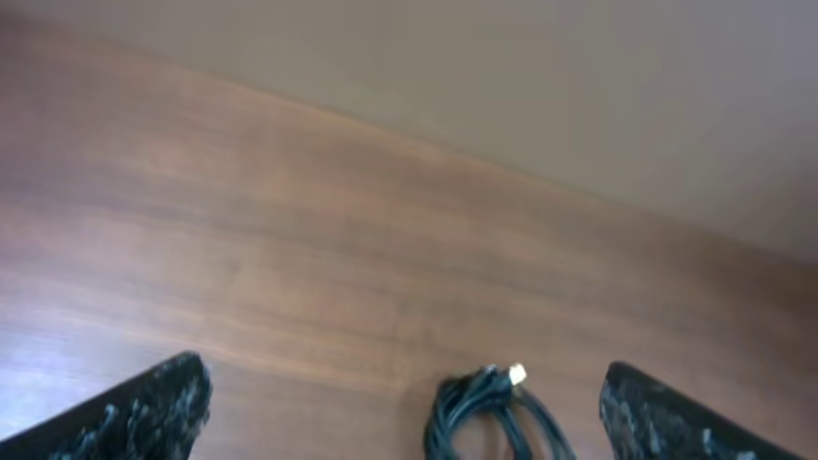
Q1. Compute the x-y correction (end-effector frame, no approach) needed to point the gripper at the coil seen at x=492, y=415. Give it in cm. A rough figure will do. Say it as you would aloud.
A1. Eight centimetres to the right, twenty-five centimetres down

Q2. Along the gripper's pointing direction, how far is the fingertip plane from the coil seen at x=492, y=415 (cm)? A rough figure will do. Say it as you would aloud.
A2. Twenty centimetres

